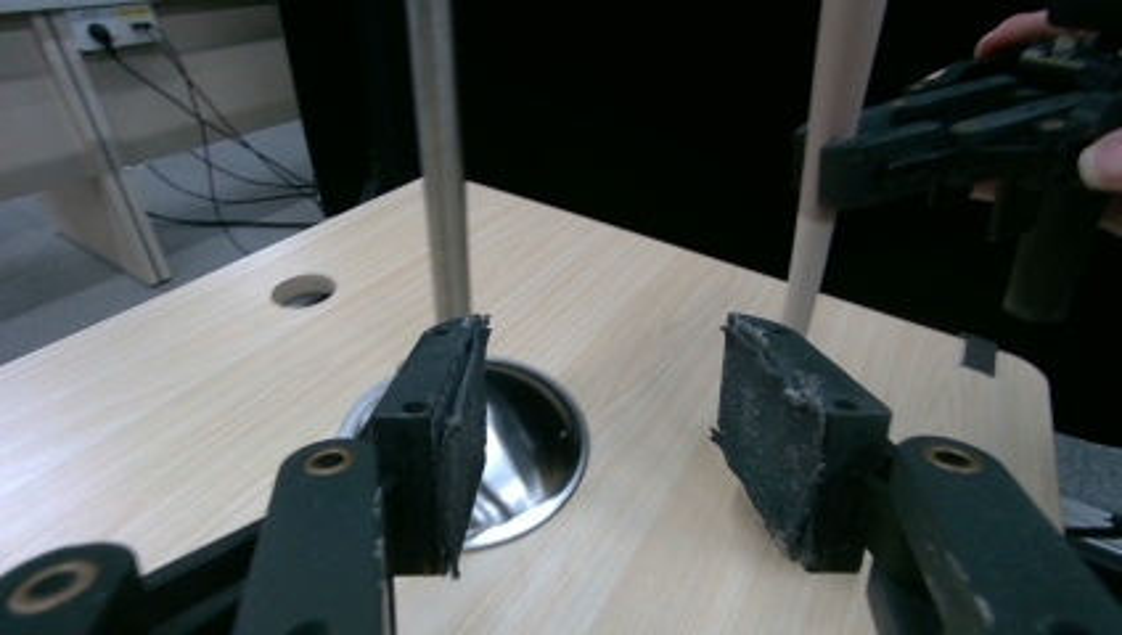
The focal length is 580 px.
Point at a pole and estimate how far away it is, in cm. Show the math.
Location: (440, 160)
Endpoints: (419, 160), (462, 157)
Size in pixels = √((462 - 419)² + (160 - 157)²) = 43 px
Real size ≈ 1.7 cm
Depth = focal length × real size / size in pixels = 580 × 1.7 / 43 = 22.9 cm
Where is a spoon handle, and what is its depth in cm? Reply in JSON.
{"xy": [842, 70], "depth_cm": 19.7}
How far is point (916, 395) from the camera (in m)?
0.398
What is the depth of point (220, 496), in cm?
29.9
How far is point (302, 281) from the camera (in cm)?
48.0
